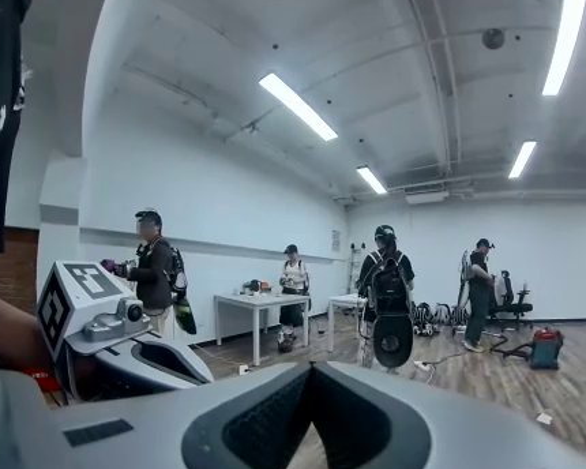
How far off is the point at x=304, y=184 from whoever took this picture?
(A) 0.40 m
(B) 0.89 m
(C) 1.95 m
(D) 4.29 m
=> D
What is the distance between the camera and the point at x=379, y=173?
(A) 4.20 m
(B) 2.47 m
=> A
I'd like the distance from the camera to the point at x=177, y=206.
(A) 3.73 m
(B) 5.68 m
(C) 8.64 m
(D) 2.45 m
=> D
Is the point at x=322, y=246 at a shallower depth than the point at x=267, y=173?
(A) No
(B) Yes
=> A
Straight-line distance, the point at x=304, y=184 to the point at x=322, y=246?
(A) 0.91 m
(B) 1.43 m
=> B
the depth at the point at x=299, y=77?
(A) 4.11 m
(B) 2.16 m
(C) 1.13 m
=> B
